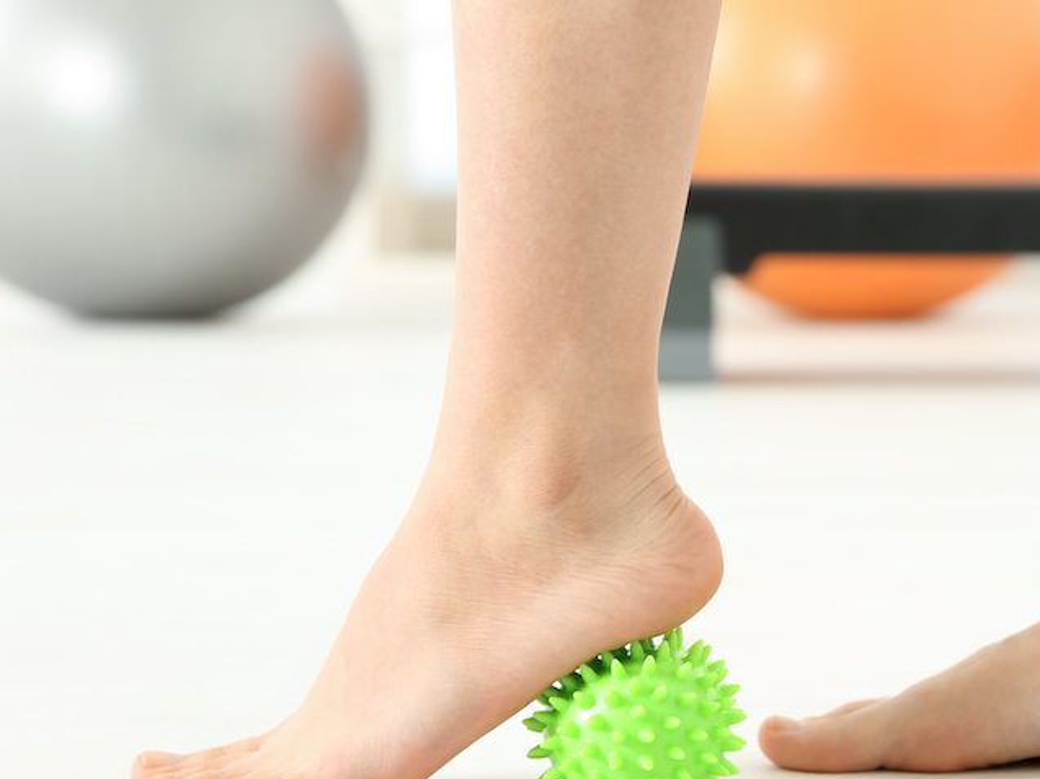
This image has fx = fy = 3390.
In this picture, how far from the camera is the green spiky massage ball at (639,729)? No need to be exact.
1.26 meters
